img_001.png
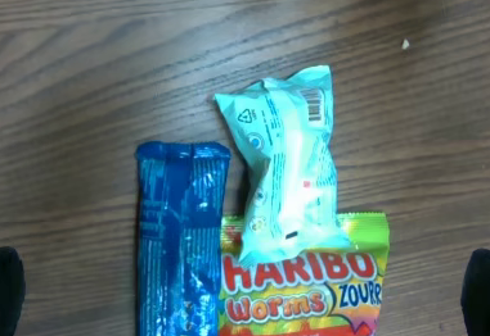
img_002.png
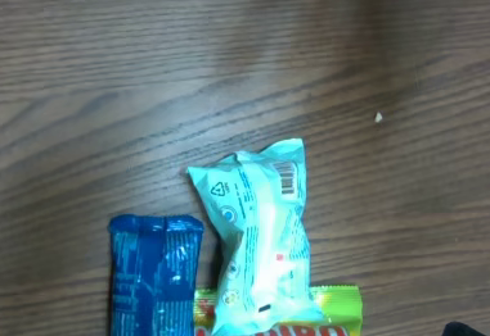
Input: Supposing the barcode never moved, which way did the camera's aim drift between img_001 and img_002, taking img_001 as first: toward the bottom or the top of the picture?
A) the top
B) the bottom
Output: A
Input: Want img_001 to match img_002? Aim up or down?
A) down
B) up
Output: B
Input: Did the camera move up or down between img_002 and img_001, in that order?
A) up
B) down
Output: B
